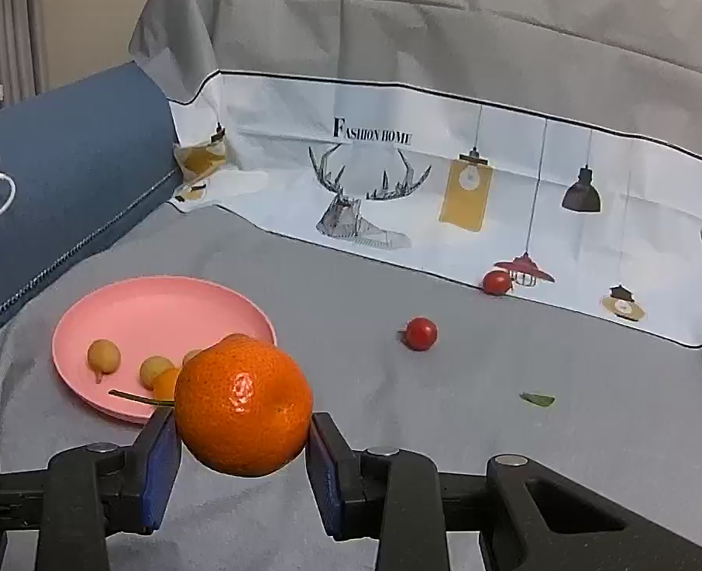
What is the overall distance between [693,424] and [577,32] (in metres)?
0.537

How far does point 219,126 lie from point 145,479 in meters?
0.746

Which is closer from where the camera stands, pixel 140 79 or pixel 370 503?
pixel 370 503

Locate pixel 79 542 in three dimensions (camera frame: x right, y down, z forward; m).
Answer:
(-0.033, 0.033, 0.063)

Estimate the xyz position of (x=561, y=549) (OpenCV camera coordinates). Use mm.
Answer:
(29, 33, 66)

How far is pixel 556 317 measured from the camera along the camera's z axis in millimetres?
639

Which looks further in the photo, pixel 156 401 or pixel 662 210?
pixel 662 210

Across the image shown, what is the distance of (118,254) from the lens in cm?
59.1

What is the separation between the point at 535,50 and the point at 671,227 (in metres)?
0.311

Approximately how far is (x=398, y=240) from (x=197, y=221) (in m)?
0.255

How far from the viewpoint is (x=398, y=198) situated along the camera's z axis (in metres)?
0.806

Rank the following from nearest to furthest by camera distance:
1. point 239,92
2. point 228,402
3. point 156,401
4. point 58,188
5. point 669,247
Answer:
point 228,402 < point 156,401 < point 58,188 < point 669,247 < point 239,92

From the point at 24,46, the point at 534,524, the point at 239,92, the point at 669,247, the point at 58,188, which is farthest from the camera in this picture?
the point at 24,46

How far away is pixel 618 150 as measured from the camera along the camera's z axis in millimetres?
752

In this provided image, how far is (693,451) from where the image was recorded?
0.467m

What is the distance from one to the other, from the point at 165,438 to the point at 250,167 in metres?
0.774

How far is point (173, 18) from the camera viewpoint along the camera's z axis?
30.89 inches

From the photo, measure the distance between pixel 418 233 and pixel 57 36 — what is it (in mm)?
897

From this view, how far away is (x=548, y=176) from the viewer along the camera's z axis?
0.782 meters

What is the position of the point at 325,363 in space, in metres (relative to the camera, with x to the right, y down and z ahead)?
(-0.022, 0.071, 0.530)

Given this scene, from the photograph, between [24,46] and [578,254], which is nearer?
[578,254]

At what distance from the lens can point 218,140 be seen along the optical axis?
2.566 feet

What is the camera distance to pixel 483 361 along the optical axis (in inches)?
21.95
